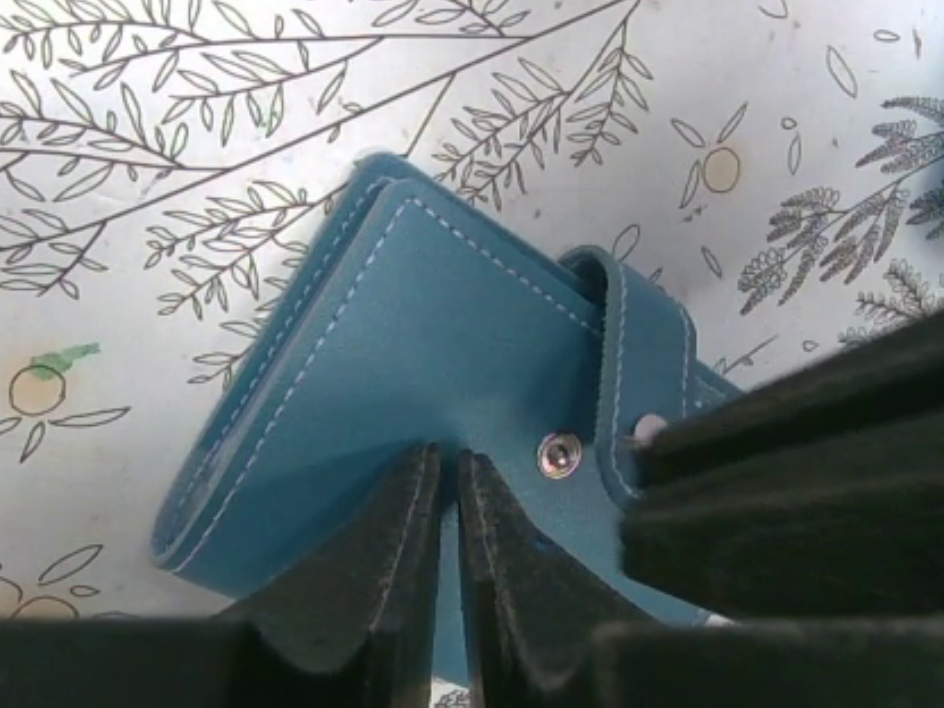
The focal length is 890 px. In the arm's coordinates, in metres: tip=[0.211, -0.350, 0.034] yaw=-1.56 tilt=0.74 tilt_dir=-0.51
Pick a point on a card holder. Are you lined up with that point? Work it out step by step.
Card holder: at (407, 321)
Going straight down, the gripper lands at: (446, 469)
Error right in the picture ~ -0.006 m
Error up in the picture ~ 0.026 m
Picture right, in the arm's axes = (cos(yaw), sin(yaw)) = (cos(-1.56), sin(-1.56)) = (0.011, -1.000)
Picture up, in the arm's axes = (-sin(yaw), cos(yaw)) = (1.000, 0.011)
Move = error right * picture right + error up * picture up = -0.006 * (0.011, -1.000) + 0.026 * (1.000, 0.011) = (0.026, 0.006) m
Goal = tip + move = (0.211, -0.350) + (0.026, 0.006) = (0.237, -0.344) m
Distance to move = sqrt(0.026**2 + 0.006**2) = 0.027 m
Lined up (within 0.02 m)? 0.027 >= 0.02, so no
